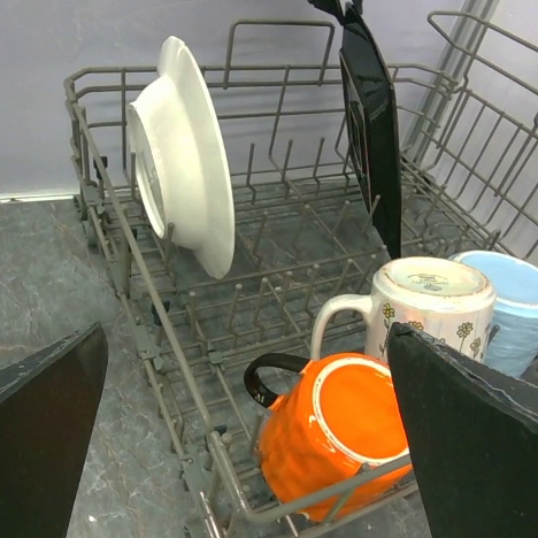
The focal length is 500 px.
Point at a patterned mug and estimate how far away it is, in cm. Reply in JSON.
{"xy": [431, 293], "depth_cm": 33.4}
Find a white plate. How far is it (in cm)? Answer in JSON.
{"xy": [174, 127], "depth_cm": 36.5}
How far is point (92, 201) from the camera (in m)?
0.47
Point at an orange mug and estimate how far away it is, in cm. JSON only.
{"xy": [333, 431], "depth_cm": 28.4}
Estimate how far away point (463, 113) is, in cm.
64.8
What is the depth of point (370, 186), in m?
0.49
